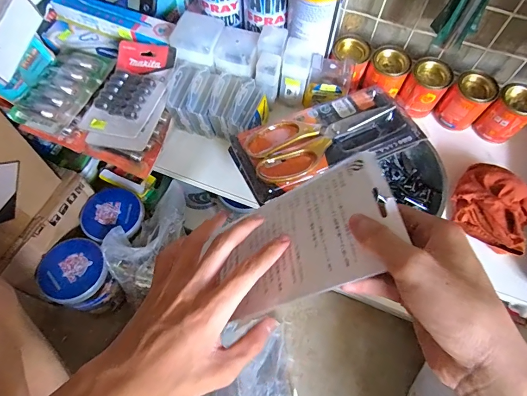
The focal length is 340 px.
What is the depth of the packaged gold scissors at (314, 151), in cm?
43.4
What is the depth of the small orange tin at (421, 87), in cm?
49.4
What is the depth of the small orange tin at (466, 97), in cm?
49.0
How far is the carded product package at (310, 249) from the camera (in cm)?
30.0
